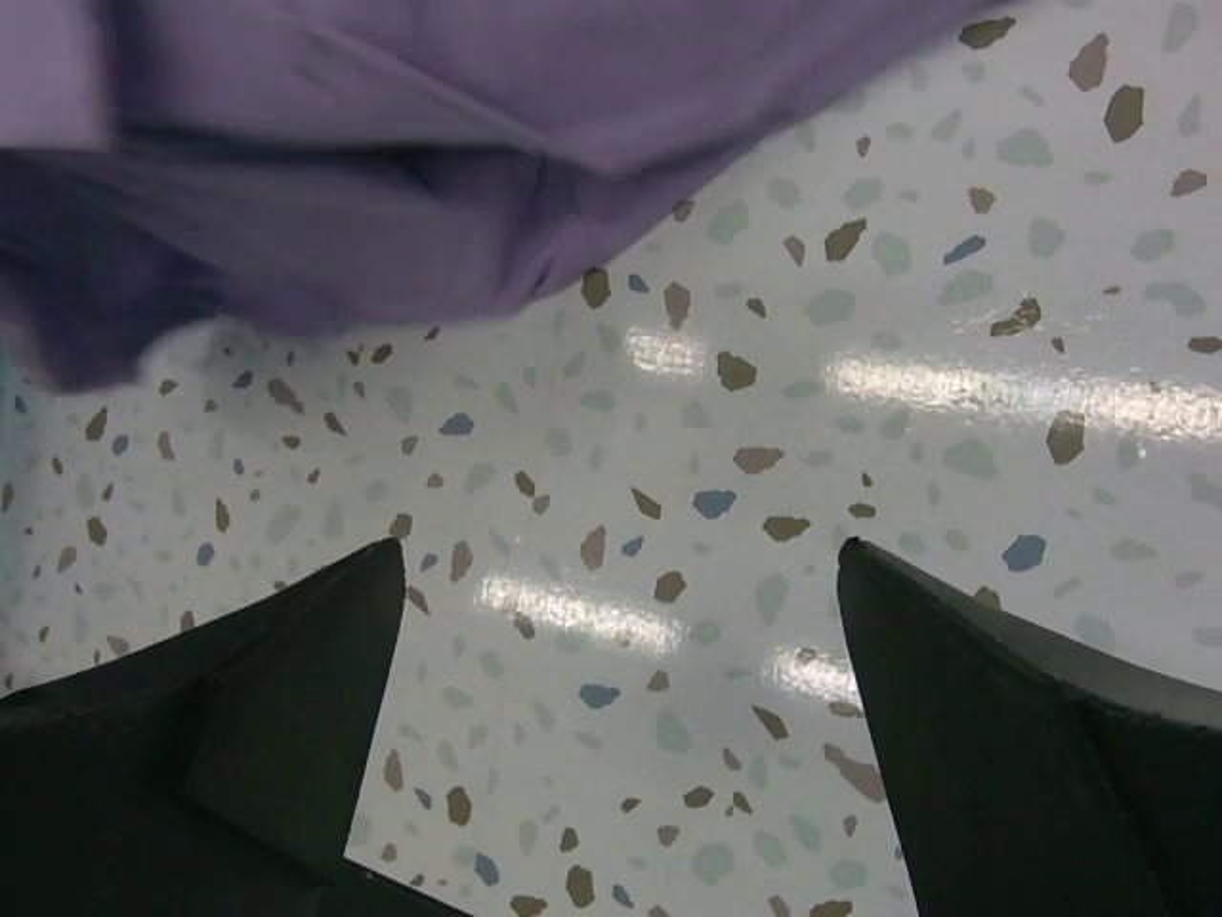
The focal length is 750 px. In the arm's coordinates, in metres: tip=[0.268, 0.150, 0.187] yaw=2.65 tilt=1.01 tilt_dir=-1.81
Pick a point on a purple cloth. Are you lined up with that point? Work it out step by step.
Purple cloth: at (392, 161)
Going straight down, the gripper lands at: (786, 545)
Offset right in the picture ≈ -0.139 m
Offset up in the picture ≈ 0.156 m
Picture right, in the arm's axes = (cos(yaw), sin(yaw)) = (cos(2.65), sin(2.65)) = (-0.882, 0.472)
Picture up, in the arm's axes = (-sin(yaw), cos(yaw)) = (-0.472, -0.882)
Move = offset right · picture right + offset up · picture up = -0.139 · (-0.882, 0.472) + 0.156 · (-0.472, -0.882) = (0.049, -0.203) m
New position = tip + move = (0.268, 0.150) + (0.049, -0.203) = (0.317, -0.053) m
Distance to move = √(0.049² + (-0.203)²) = 0.209 m
Lined up (within 0.02 m)? 0.209 ≥ 0.02, so no
